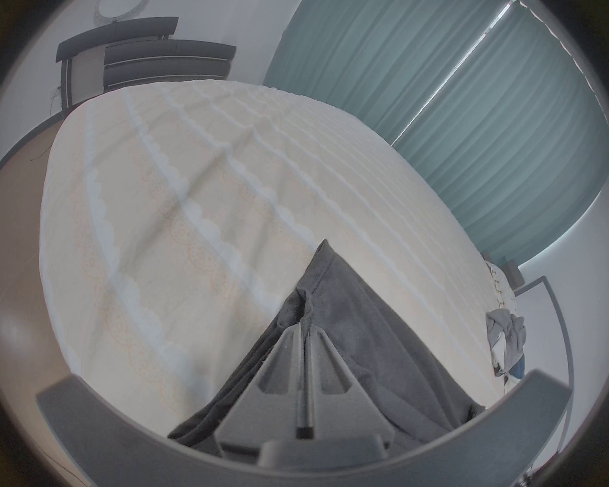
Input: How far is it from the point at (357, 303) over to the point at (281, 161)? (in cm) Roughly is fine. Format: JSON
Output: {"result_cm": 21}
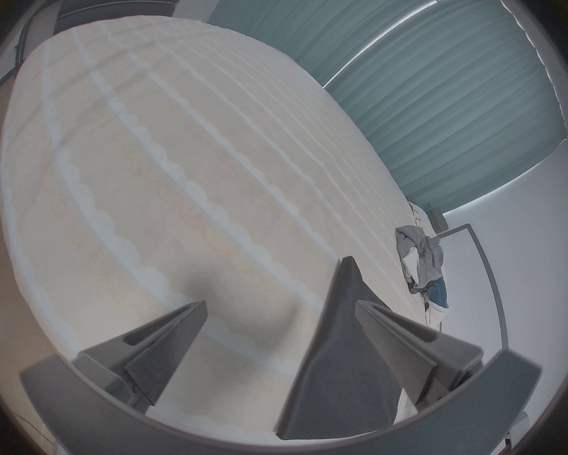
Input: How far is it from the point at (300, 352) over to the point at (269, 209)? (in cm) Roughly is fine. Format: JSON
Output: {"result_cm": 16}
